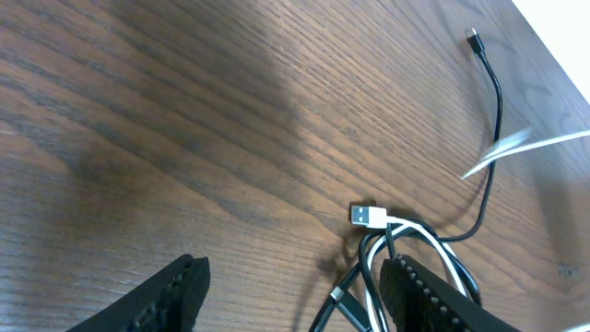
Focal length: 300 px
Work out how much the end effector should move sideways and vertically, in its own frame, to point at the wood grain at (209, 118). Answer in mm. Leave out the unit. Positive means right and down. (-46, -25)
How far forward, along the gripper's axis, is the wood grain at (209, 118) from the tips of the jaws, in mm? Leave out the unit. 84
